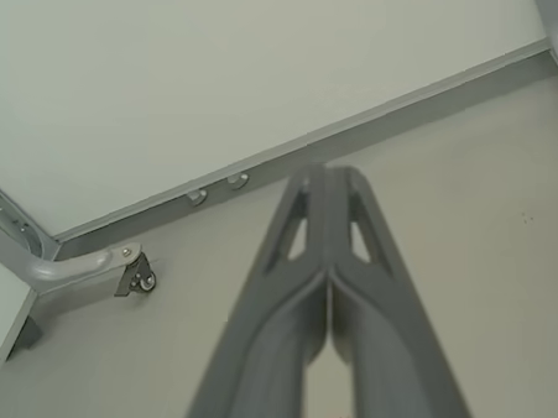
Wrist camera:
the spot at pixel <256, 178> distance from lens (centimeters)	108.8
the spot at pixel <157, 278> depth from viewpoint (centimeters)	104.4
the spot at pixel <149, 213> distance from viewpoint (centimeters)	115.7
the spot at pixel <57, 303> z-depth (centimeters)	111.9
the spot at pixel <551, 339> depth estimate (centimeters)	62.1
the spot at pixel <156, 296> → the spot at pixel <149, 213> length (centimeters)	20.1
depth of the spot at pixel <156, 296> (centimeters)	101.2
